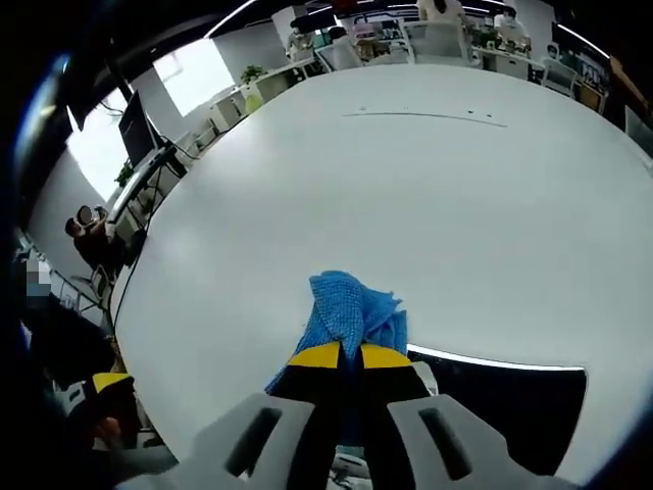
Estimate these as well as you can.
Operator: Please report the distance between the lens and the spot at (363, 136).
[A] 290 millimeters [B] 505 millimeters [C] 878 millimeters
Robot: [A]
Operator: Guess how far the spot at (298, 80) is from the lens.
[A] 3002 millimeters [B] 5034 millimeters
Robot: [A]
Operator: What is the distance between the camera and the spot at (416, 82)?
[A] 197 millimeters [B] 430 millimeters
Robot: [B]
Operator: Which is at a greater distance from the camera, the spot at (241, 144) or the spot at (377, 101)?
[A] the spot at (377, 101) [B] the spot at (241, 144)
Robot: [B]
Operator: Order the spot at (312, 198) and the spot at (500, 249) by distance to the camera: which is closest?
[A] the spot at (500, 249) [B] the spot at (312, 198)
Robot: [A]
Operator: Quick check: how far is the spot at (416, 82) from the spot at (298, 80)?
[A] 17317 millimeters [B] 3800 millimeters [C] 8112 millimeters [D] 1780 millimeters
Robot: [B]
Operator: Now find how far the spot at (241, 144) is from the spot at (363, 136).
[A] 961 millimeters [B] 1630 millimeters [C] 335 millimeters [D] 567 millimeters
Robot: [C]
